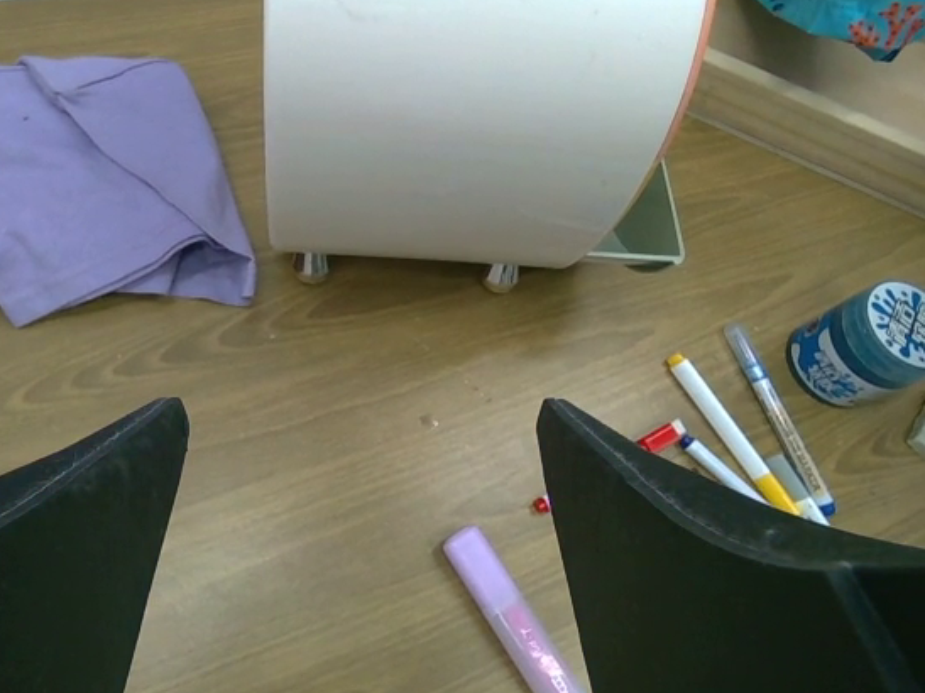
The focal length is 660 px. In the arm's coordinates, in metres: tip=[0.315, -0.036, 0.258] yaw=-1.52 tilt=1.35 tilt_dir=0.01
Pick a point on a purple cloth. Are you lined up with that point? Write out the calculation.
Purple cloth: pixel (48, 186)
Spot straight below the gripper: (314, 562)
Gap right in the picture ≈ -0.169 m
Gap up in the picture ≈ 0.205 m
Picture right, in the arm's axes = (cos(yaw), sin(yaw)) = (cos(-1.52), sin(-1.52)) = (0.051, -0.999)
Picture up, in the arm's axes = (-sin(yaw), cos(yaw)) = (0.999, 0.051)
Move = gap right · picture right + gap up · picture up = -0.169 · (0.051, -0.999) + 0.205 · (0.999, 0.051) = (0.196, 0.179) m
New position = tip + move = (0.315, -0.036) + (0.196, 0.179) = (0.511, 0.143) m
Distance to move = √(0.196² + 0.179²) = 0.265 m
Lined up (within 0.02 m)? 0.265 ≥ 0.02, so no
